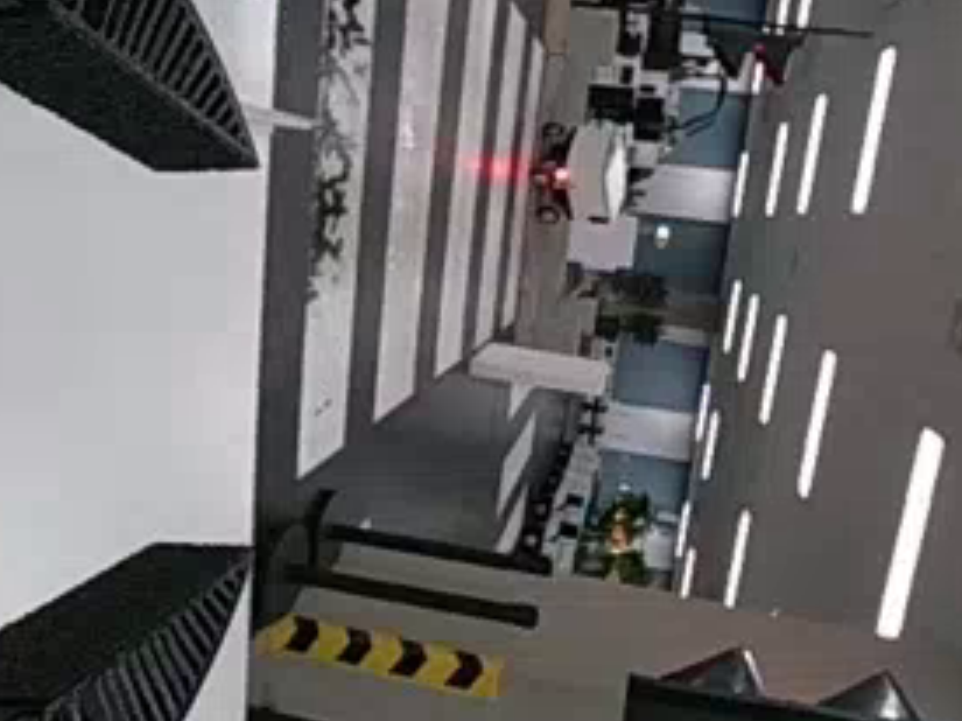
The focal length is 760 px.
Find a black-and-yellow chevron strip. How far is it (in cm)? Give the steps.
Location: (432, 666)
Endpoints: (265, 631), (498, 679)
Span in pixels = sqrt((498 - 265)^2 + (679 - 631)^2) = 238 px
Real span: about 79.4 cm
Distance from the camera = focal length * real span / span in pixels = 760 * 79.4 / 238 = 253.5 cm
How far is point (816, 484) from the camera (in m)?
6.052
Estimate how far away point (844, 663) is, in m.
2.739
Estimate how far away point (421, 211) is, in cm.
354.2
